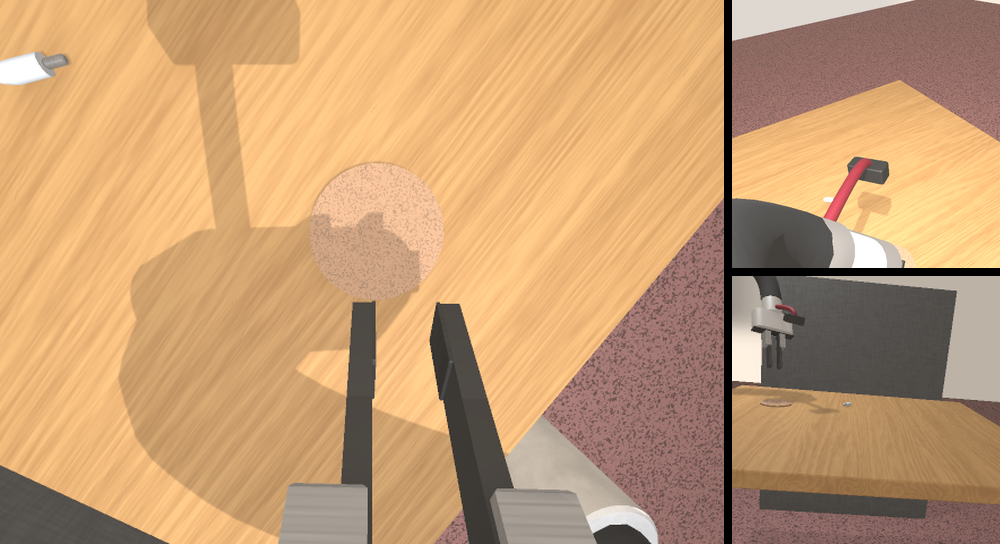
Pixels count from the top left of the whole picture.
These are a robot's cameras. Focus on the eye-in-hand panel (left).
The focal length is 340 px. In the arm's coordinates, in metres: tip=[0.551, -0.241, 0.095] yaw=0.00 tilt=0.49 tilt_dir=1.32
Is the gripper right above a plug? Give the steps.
Plug: pixel (29, 68)
Spot straight below the gripper: (369, 274)
Gap right in the picture ≈ -0.183 m
Gap up in the picture ≈ 0.112 m
Picture right, in the arm's axes = (cos(yaw), sin(yaw)) = (cos(0.00), sin(0.00)) = (1.000, 0.000)
Picture up, in the arm's axes = (-sin(yaw), cos(yaw)) = (0.000, 1.000)
Move = gap right × picture right + gap up × picture up = -0.183 × (1.000, 0.000) + 0.112 × (0.000, 1.000) = (-0.183, 0.112) m
New position = tip + move = (0.551, -0.241) + (-0.183, 0.112) = (0.368, -0.129) m
Length of the move = √((-0.183)² + 0.112²) = 0.215 m
Lined up (within 0.02 m)? 0.215 ≥ 0.02, so no
